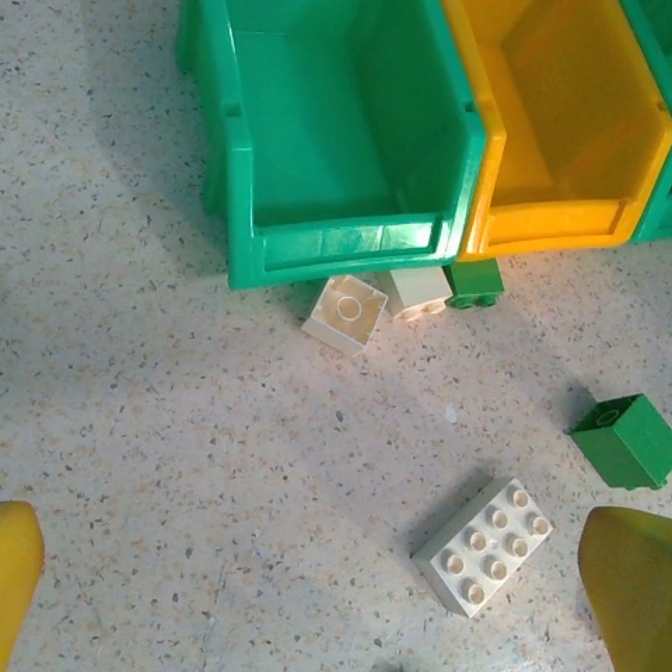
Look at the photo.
Reading this image like a line of Arabic text, which would you reach first, the green lego @ (626, 437) or the white lego @ (476, 552)? -> The green lego.
If this photo were printed as a transparency, would the green lego @ (626, 437) appear on the right or left when viewed face-up? -> Right.
Treating the image as a 2D array with row 0 at the bottom, is the white lego @ (476, 552) in a higher-numbered row than the green lego @ (626, 437)? -> No.
Cropping in from just one edge, from which edge, bottom or top, would the white lego @ (476, 552) survive longer than the green lego @ (626, 437)? -> Top.
Nudging the white lego @ (476, 552) so it sits further from the image's vertical centre line means moving it which way, left or right? -> Right.
